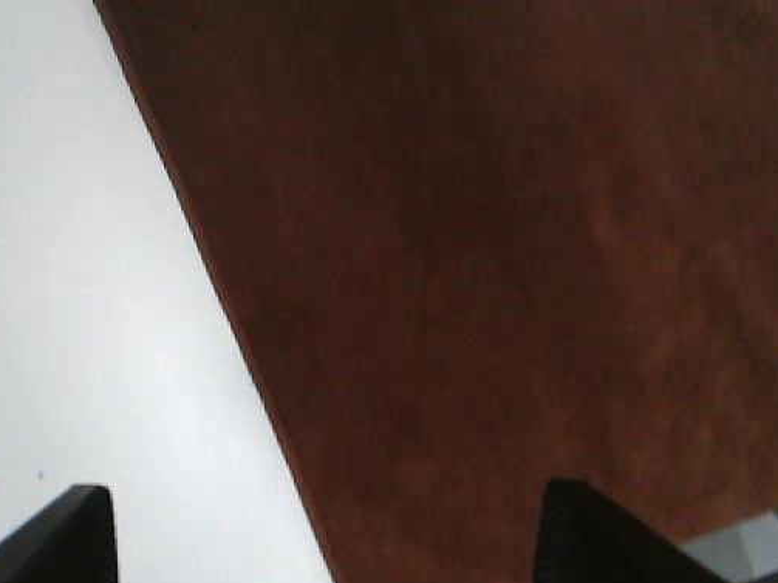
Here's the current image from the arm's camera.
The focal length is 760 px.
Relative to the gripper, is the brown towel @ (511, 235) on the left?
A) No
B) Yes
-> A) No
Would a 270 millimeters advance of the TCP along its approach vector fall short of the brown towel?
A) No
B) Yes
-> A) No
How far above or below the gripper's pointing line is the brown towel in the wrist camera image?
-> 6 millimeters up
